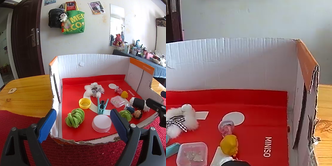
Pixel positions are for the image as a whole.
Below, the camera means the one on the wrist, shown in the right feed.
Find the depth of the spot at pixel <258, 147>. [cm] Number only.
20
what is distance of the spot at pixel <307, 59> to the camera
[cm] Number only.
15
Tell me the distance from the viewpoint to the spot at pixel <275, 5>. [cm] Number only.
118
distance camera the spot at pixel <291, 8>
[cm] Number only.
117
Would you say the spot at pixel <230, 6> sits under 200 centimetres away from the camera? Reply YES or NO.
YES.
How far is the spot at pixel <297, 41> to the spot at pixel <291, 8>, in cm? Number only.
106
